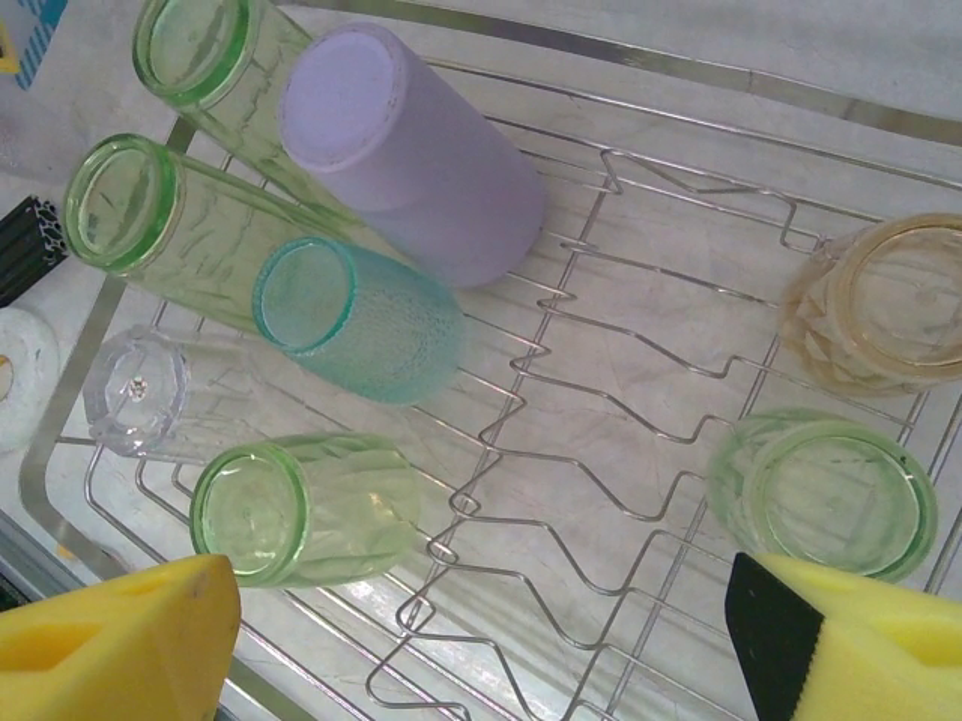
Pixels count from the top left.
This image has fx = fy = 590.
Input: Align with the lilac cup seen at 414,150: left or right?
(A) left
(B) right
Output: A
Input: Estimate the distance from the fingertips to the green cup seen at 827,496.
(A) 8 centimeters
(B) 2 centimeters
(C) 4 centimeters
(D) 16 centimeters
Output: D
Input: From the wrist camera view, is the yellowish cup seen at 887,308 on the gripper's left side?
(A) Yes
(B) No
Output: B
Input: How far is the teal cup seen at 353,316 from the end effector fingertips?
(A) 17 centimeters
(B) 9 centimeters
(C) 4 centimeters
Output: A
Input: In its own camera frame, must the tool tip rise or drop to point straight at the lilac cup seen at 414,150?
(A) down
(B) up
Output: B
